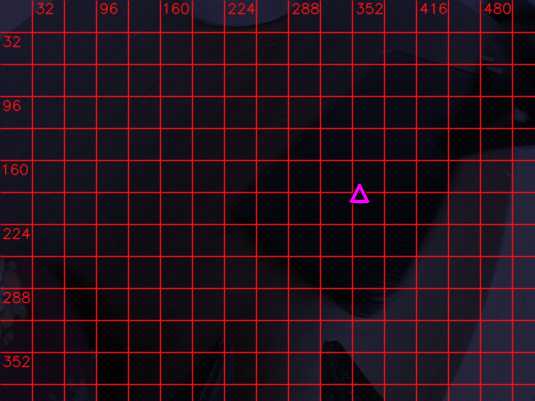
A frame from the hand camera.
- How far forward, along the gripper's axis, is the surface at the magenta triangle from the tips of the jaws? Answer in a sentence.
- The surface at the magenta triangle lies ahead of the gripper tips, along the gripper axis, by 9.0 centimeters.
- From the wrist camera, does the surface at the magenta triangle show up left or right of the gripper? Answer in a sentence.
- To center on the surface at the magenta triangle, the arm must translate right.
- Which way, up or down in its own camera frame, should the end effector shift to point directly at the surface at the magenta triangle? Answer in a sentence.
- In the camera picture, the jaws need to travel toward the surface at the magenta triangle by going up.
